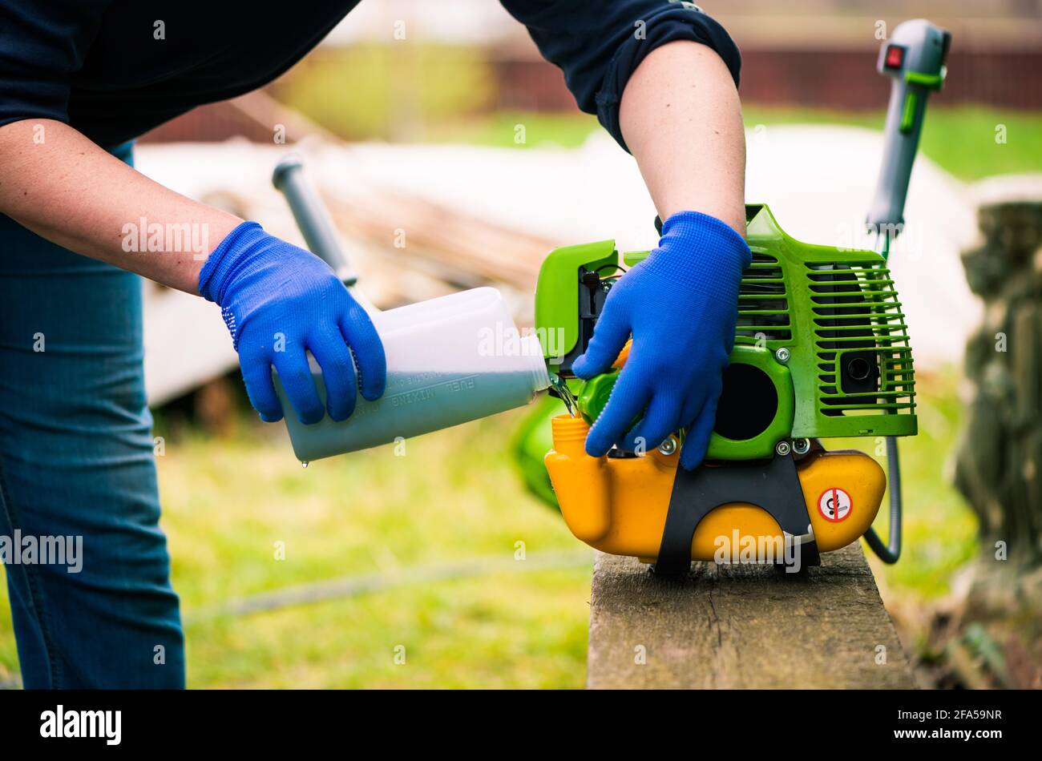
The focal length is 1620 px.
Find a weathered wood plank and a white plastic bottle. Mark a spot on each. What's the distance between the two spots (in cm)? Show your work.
Weathered wood plank: pixel (743, 626), depth ≈ 107.6 cm
White plastic bottle: pixel (431, 375), depth ≈ 113.6 cm
Offset in the image plane ≈ 26.8 cm
Depth offset = 113.6 − 107.6 = 6.0 cm
Distance = √(offset in the image plane² + depth offset²) = √(26.8² + 6.0²) = 27.5 cm
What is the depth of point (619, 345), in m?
1.109
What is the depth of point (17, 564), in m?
1.314
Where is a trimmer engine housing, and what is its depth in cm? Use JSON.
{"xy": [764, 400], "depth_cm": 112.2}
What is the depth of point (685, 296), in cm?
108.2
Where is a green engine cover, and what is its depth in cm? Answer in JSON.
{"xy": [780, 343], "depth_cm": 112.3}
